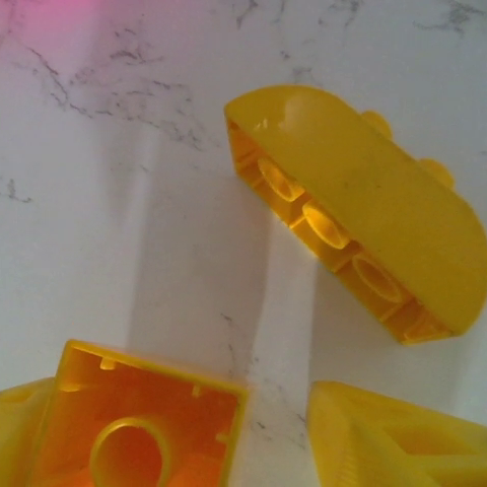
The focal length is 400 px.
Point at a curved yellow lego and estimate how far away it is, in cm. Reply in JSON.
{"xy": [377, 212], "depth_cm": 7.4}
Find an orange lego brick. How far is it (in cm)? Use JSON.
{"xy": [132, 421], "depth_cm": 6.4}
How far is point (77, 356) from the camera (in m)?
0.069
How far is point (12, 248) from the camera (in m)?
0.126
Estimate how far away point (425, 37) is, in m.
0.117
